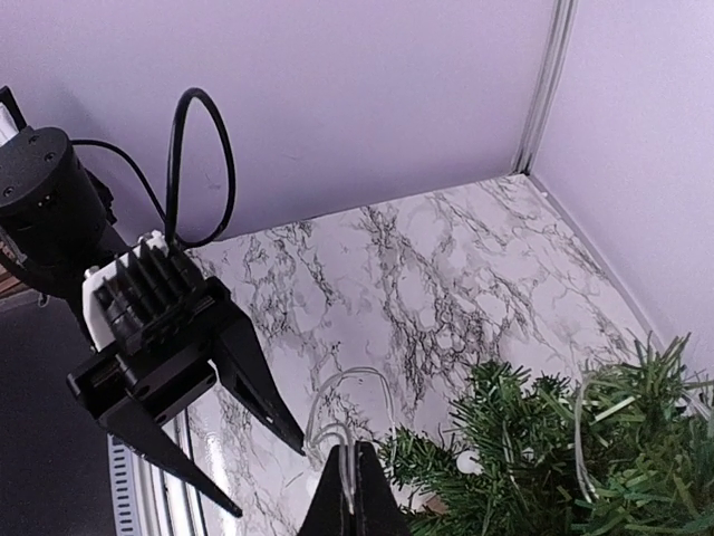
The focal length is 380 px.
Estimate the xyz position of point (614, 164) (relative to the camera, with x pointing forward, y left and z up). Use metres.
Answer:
(0.537, -0.458, 0.172)

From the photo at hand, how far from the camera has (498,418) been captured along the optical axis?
17.3 cm

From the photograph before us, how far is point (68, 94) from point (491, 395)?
0.603m

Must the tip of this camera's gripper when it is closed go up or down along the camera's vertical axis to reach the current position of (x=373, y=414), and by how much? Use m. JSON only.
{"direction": "down", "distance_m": 0.135}

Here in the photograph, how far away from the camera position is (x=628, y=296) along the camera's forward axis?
547 mm

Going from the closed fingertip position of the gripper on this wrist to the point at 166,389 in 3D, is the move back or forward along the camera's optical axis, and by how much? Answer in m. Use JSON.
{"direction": "forward", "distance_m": 0.090}

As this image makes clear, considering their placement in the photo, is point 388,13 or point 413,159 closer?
point 388,13

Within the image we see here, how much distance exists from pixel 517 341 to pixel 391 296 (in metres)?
0.198

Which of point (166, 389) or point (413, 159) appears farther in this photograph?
point (413, 159)

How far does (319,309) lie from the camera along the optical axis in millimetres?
556

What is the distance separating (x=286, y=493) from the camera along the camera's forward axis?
0.395 m

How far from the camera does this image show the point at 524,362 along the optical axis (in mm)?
488

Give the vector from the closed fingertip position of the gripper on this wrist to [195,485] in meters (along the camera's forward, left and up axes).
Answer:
(0.053, 0.070, -0.048)

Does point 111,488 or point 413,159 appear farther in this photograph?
point 413,159

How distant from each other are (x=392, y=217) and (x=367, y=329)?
0.228m

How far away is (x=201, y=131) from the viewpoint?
534 mm

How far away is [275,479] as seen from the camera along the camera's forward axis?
0.405 metres

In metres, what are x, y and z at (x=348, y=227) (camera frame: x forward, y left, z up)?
(0.660, -0.002, 0.065)

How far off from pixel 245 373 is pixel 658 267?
642mm

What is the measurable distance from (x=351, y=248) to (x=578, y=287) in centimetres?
38.8

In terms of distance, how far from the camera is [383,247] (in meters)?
0.627

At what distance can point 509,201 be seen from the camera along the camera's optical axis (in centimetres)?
69.1

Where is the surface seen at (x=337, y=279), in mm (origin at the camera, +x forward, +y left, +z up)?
(590, 15, -22)

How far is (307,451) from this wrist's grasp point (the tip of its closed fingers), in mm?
381

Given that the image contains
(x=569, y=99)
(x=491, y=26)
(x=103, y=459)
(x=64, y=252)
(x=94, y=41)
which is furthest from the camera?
(x=569, y=99)

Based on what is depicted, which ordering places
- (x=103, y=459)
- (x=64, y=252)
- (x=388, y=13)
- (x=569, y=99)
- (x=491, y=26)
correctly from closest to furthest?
1. (x=64, y=252)
2. (x=103, y=459)
3. (x=388, y=13)
4. (x=491, y=26)
5. (x=569, y=99)

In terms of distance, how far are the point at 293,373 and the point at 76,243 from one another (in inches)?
14.46
